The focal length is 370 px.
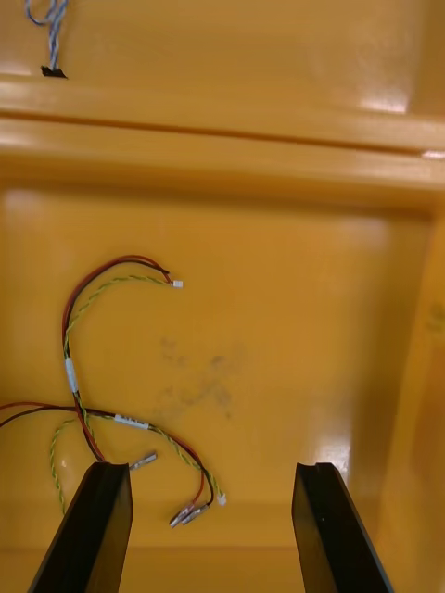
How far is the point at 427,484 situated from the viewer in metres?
0.235

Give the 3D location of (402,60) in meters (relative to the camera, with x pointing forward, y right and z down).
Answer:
(0.219, 0.114, -0.143)

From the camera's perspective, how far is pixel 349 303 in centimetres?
24.8

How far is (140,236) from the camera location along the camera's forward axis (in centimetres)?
22.8

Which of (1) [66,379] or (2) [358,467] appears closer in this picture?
(1) [66,379]

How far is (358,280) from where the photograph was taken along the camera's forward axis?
0.245 metres

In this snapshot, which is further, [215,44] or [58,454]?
[58,454]

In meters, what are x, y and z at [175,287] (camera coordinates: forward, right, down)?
(0.236, -0.025, -0.005)

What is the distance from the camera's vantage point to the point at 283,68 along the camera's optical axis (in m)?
0.215

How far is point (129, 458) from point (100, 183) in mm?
186

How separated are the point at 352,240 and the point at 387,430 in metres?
0.145

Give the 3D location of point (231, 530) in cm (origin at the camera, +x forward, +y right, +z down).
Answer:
(27.7, 1.3, 17.9)

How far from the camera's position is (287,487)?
0.898ft

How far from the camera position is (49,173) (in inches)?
7.67

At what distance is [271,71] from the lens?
0.215 m

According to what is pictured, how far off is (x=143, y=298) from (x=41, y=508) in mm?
173

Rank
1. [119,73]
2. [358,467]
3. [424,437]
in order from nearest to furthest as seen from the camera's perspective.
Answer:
[119,73]
[424,437]
[358,467]

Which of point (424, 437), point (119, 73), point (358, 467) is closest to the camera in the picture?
point (119, 73)

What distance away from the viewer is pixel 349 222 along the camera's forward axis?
9.33 inches

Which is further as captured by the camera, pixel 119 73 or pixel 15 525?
pixel 15 525

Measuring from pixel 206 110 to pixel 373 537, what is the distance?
33.0cm

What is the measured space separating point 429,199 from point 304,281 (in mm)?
85

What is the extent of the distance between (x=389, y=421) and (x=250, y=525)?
132mm
